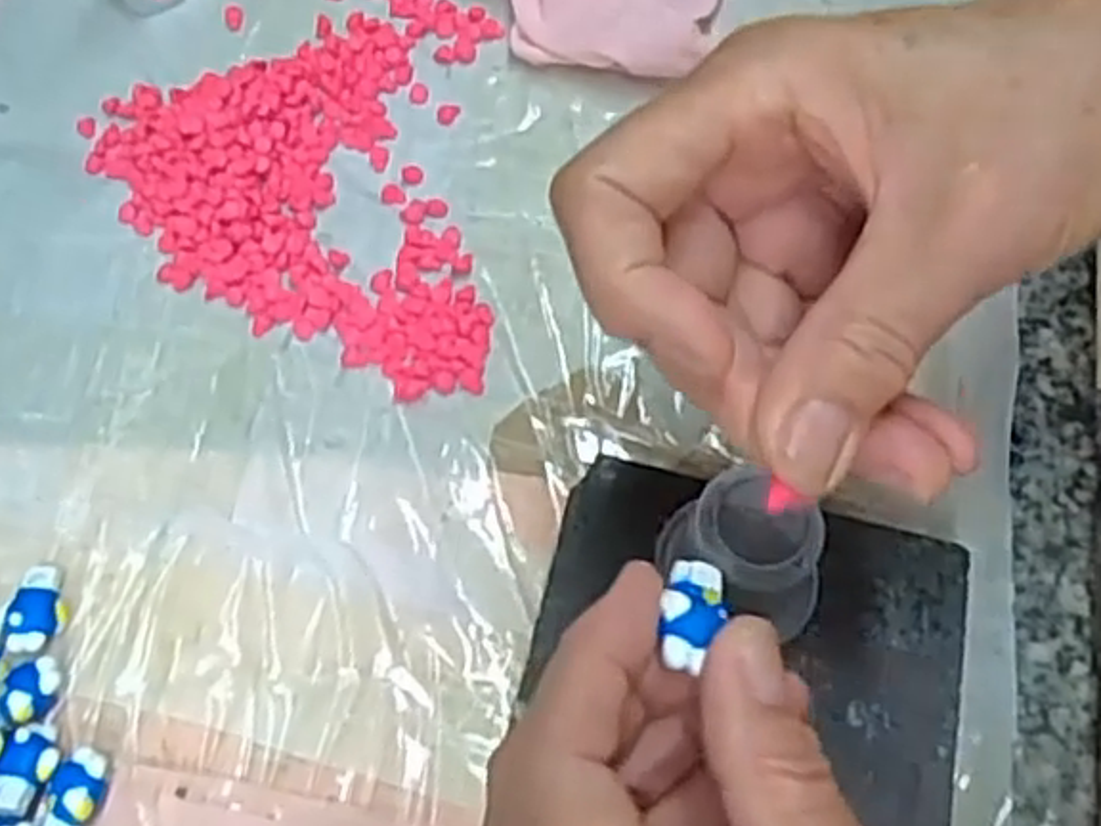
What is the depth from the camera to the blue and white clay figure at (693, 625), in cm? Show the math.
Opposite edges: (698, 560), (689, 675)
Real span parallel to the image plane ≈ 2.2 cm
Span in pixels = √((698 − 689)² + (675 − 560)²) = 115 px
Focal length ≈ 1130 px
Depth = focal length × real span / span in pixels = 1130 × 2.2 / 115 = 21.6 cm
